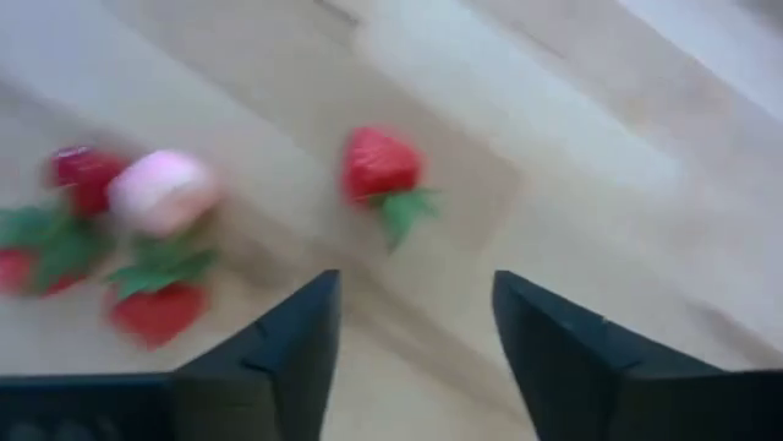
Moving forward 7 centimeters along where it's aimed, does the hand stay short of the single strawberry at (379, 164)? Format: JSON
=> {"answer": false}
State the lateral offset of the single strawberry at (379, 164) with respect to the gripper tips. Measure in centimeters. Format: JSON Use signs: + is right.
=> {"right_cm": -1.4}
